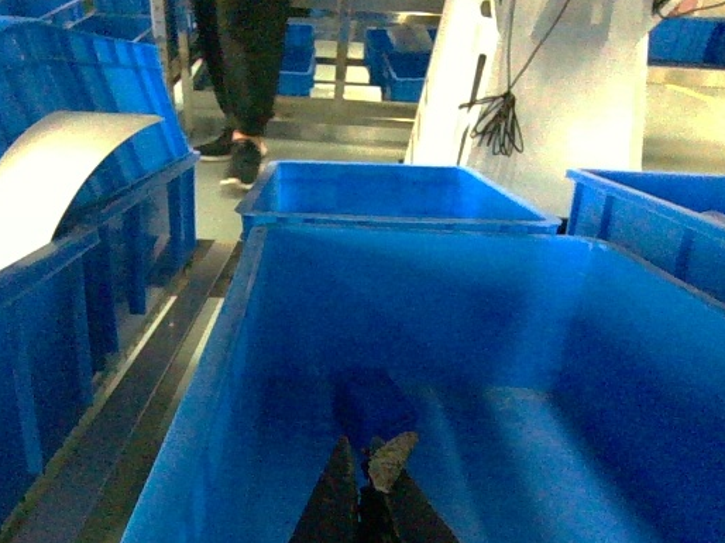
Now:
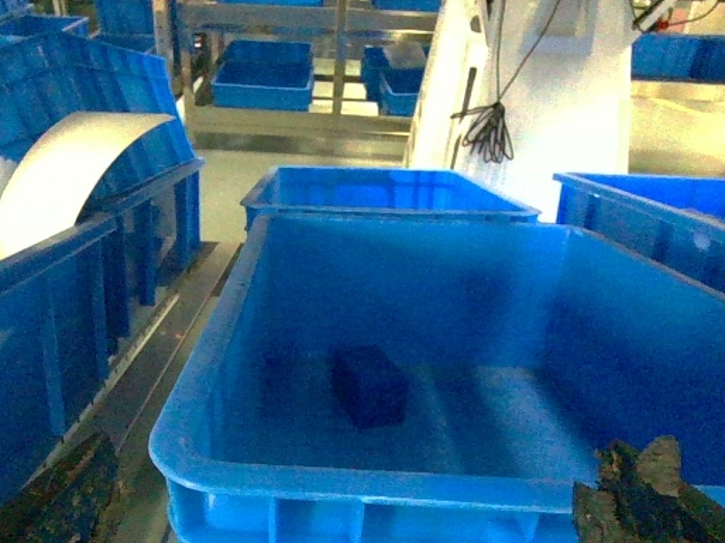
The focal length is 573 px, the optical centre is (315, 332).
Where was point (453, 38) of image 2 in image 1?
[462, 23]
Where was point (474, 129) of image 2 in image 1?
[483, 119]
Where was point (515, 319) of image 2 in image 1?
[530, 337]
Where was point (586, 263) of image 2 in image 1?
[610, 281]
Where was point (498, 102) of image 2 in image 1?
[509, 91]
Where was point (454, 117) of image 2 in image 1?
[462, 107]
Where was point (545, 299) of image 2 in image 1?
[563, 317]
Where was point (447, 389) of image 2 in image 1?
[457, 414]
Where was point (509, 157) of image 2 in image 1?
[519, 149]
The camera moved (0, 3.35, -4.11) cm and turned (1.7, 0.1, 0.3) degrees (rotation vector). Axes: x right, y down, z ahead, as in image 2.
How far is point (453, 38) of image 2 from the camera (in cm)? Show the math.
Match in image 1: (462, 23)
Lens distortion: small
Corrected for the turn = (462, 23) rotated by (-1.7, -0.1, -0.3) degrees = (457, 44)
Shift in y = 44 − 38 = 6 px, too small to triangulate
Estimated depth ≈ 132.0 cm
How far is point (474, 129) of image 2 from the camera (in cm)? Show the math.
Match in image 1: (483, 119)
Lens distortion: small
Corrected for the turn = (483, 119) rotated by (-1.7, -0.1, -0.3) degrees = (479, 137)
Shift in y = 137 − 129 = 8 px, too small to triangulate
Estimated depth ≈ 125.8 cm
